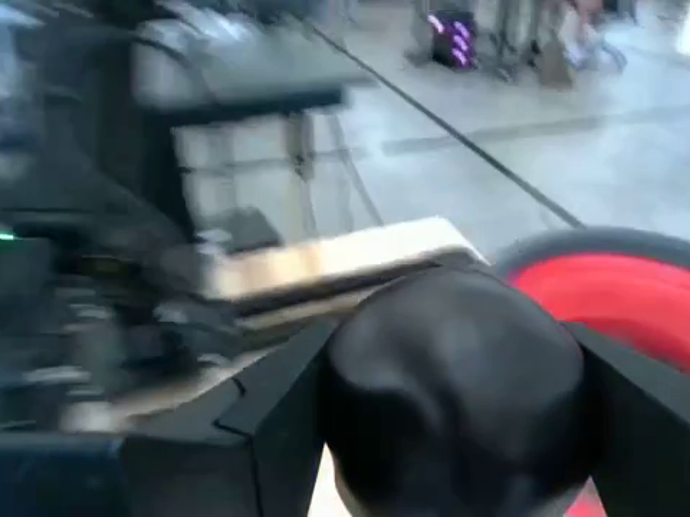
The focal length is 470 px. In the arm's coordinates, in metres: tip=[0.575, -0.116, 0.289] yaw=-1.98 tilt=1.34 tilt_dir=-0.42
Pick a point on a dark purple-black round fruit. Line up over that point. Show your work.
Dark purple-black round fruit: at (454, 382)
Going straight down, the gripper lands at: (449, 340)
Offset right in the image ≈ -0.002 m
Offset up in the image ≈ -0.026 m
Image right, in the arm's axes = (cos(yaw), sin(yaw)) = (cos(-1.98), sin(-1.98)) = (-0.398, -0.917)
Image up, in the arm's axes = (-sin(yaw), cos(yaw)) = (0.917, -0.398)
Move = offset right × image right + offset up × image up = -0.002 × (-0.398, -0.917) + (-0.026) × (0.917, -0.398) = (-0.023, 0.012) m
Target = tip + move = (0.575, -0.116) + (-0.023, 0.012) = (0.552, -0.104) m
Length of the move = √((-0.023)² + 0.012²) = 0.026 m
Lined up to begin with (within 0.02 m)? 0.026 ≥ 0.02, so no
